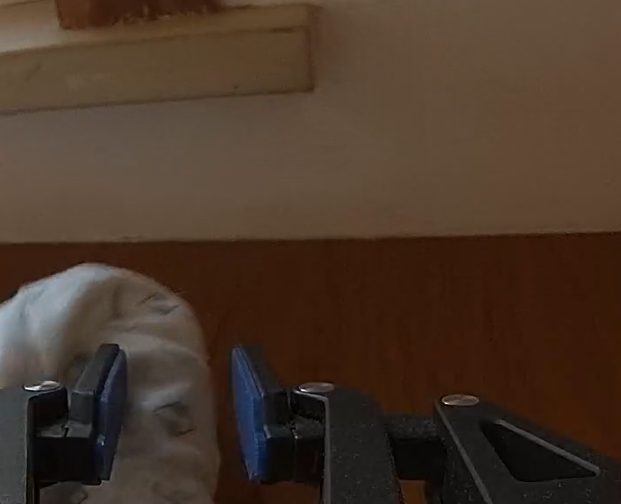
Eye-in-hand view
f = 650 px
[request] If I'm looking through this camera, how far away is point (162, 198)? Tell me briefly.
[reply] Depth: 29.9 centimeters.
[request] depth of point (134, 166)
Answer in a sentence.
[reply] I'd say 29.0 centimeters.
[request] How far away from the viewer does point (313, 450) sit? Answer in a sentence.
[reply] That's 9.2 centimeters.
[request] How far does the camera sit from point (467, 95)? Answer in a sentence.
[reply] It's 26.5 centimeters away.
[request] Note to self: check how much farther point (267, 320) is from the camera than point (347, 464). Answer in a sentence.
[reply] My estimate is 18.5 centimeters.
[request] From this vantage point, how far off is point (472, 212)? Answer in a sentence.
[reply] I'd estimate 29.5 centimeters.
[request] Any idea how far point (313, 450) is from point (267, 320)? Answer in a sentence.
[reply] I get 17.2 centimeters.
